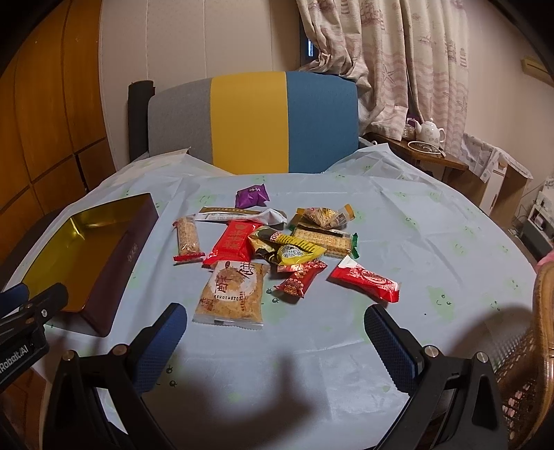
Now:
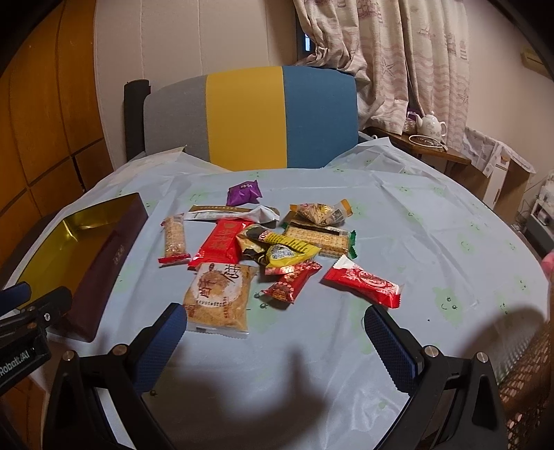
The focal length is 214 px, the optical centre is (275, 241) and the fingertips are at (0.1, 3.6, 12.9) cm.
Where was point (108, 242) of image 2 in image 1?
[121, 240]
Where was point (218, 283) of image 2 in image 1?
[234, 279]
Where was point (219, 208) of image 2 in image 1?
[229, 210]
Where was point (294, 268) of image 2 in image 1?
[303, 266]
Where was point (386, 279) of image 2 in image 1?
[386, 277]
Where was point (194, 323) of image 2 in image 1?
[212, 316]
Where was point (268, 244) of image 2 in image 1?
[279, 244]
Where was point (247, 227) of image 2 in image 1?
[257, 228]
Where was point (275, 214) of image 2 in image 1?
[283, 216]
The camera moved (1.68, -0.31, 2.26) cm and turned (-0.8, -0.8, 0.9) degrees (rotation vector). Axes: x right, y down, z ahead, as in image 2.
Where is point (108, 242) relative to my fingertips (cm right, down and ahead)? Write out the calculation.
In image 1: (121, 240)
Lens distortion: too large to triangulate
Depth ≈ 22.9 cm
Right of the camera ≈ -23.0 cm
Down from the camera ≈ 0.2 cm
From the fingertips = (right, down, depth) - fingertips = (-23.0, 0.2, 22.9) - (0.1, 3.6, 12.9) = (-23.1, -3.4, 10.0) cm
Is that point where the fingertips would close? no
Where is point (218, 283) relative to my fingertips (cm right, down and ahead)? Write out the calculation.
In image 1: (234, 279)
Lens distortion: small
Corrected for the turn = (234, 279) rotated by (0.8, 0.8, -0.9) degrees = (238, 276)
Shift in x = 238 - 218 = 20 px
Pixels from centre = 238 - 275 = -37 px
Depth = (focal length × move right - pixels from centre × move ahead) / shift = (214 × 1.68 - (-37) × 2.26) / 20 = (359.52 - (-83.62)) / 20 = 443.14 / 20 = 22.2 cm
Right of the camera ≈ -6.1 cm
Down from the camera ≈ 4.6 cm
From the fingertips = (right, down, depth) - fingertips = (-6.1, 4.6, 22.2) - (0.1, 3.6, 12.9) = (-6.2, 1.0, 9.3) cm
Is that point where the fingertips would close? no
